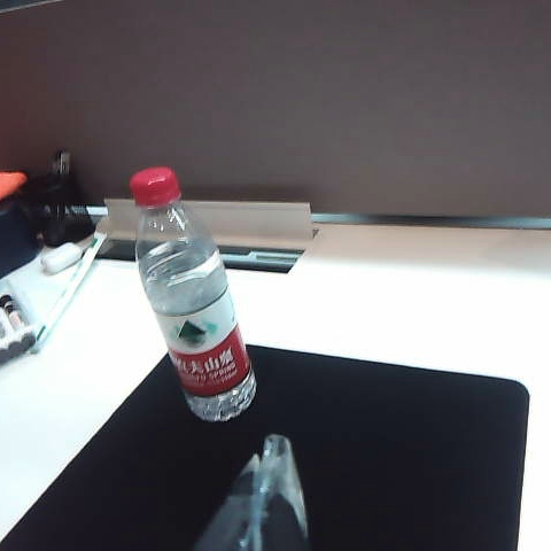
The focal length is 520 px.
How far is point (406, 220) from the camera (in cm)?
73.3
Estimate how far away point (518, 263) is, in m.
0.602
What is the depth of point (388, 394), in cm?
46.2
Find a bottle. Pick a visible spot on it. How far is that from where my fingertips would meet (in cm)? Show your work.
Where the fingertips would meet: pixel (262, 477), depth: about 9.6 cm
Bottle: pixel (191, 305), depth: about 39.8 cm
Forward = object depth - fingertip depth = 39.8 - 9.6 = 30.2 cm
Right of the fingertips: about -8.2 cm
Down from the fingertips: about -1.3 cm
Total distance = sqrt(forward^2 + right^2 + down^2) = sqrt(30.2^2 + (-8.2)^2 + (-1.3)^2) = 31.3 cm
